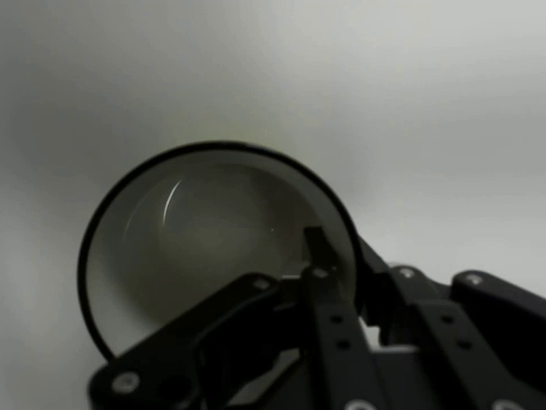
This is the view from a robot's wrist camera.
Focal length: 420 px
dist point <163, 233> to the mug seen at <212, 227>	24 mm
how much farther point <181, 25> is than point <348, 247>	38 mm
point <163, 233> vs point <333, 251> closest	Point <333, 251>
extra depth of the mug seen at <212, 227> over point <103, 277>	41 mm
